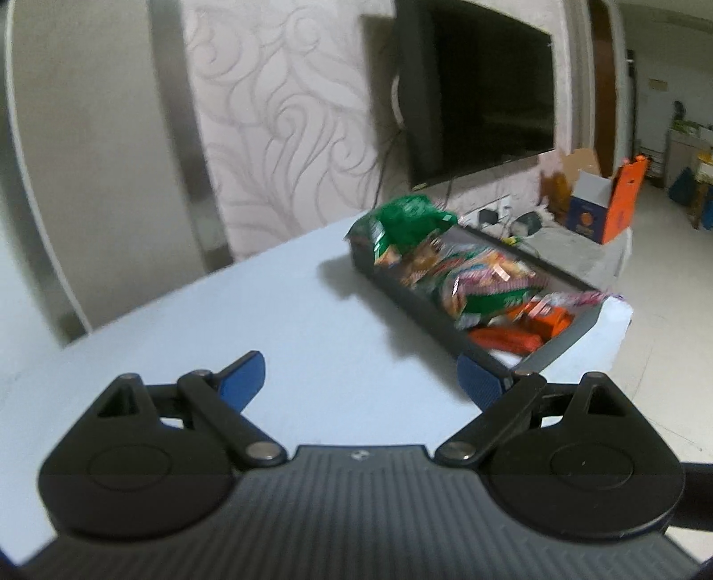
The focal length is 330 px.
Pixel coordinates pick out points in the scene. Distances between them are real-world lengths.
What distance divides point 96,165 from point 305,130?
1.402 ft

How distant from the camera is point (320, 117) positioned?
655 mm

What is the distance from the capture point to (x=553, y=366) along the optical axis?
0.872 feet

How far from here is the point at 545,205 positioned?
4.304 feet

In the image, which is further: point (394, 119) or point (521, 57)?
point (521, 57)

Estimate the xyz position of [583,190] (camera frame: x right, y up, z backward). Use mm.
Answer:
(955, 352, -1142)

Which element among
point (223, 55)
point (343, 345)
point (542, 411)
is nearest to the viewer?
point (542, 411)

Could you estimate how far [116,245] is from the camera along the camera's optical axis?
454 millimetres

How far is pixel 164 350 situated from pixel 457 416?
34.0cm

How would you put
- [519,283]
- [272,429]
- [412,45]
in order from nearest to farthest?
[272,429] < [519,283] < [412,45]

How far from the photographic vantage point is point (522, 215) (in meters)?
1.303

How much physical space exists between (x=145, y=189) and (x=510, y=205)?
1247 millimetres

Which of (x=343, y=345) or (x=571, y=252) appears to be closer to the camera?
(x=343, y=345)

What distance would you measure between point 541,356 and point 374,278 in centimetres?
22.5

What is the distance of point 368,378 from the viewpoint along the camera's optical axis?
0.959ft

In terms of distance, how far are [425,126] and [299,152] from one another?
0.311m

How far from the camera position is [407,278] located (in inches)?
15.76

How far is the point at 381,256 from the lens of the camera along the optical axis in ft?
1.240

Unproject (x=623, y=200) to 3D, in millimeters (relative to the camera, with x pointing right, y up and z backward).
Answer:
(1154, 318, -1077)

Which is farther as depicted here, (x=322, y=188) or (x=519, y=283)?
(x=322, y=188)

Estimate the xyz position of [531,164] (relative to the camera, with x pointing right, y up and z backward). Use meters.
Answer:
(0.746, 0.472, -1.243)

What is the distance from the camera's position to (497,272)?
29.0 centimetres

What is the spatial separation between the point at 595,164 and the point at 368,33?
136.2 centimetres
